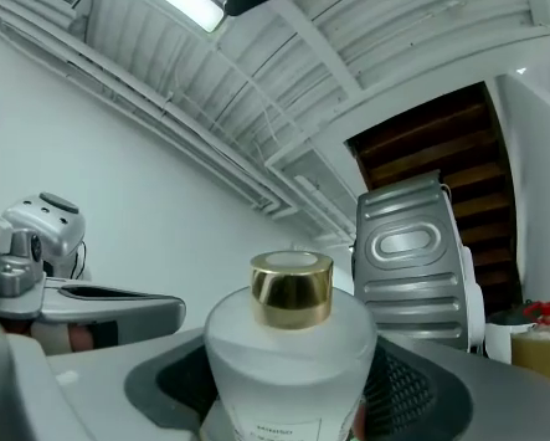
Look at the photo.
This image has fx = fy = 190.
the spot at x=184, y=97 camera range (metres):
1.69
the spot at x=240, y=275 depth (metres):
2.02
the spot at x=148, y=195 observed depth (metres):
1.64
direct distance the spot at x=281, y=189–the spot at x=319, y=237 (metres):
1.16
